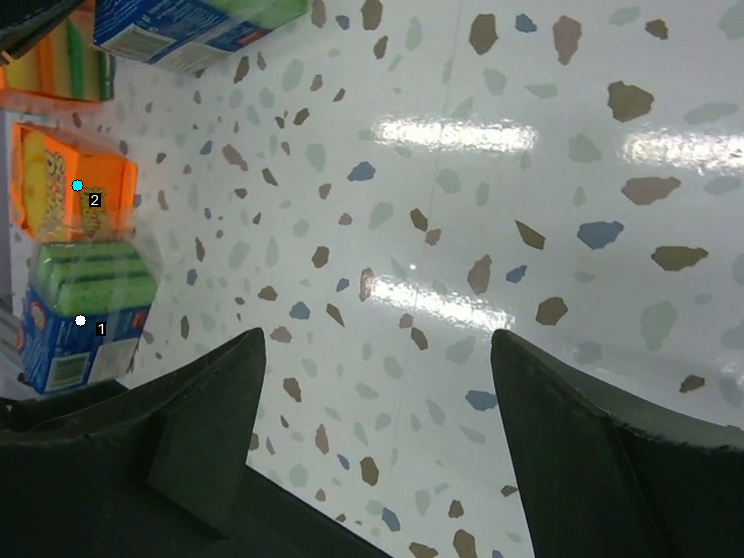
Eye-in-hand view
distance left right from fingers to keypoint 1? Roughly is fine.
Left 24 cm.
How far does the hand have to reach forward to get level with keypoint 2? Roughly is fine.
About 23 cm.
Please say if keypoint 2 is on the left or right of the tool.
Left.
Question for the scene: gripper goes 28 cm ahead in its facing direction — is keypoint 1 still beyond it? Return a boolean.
False
